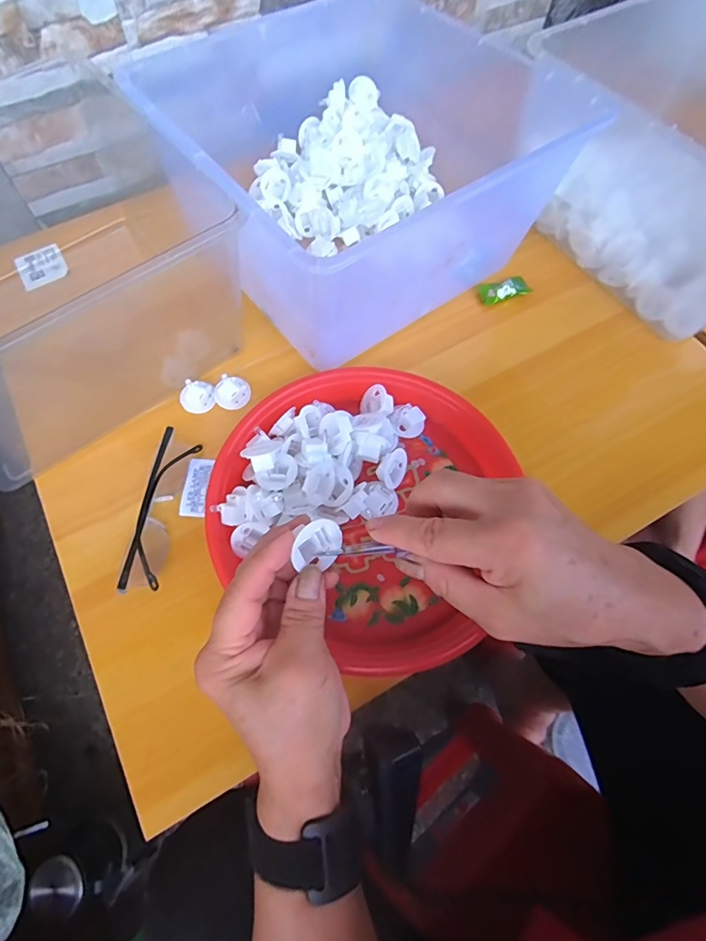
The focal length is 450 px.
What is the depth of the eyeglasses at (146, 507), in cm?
35.7
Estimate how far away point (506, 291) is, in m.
0.443
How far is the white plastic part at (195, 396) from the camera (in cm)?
40.5
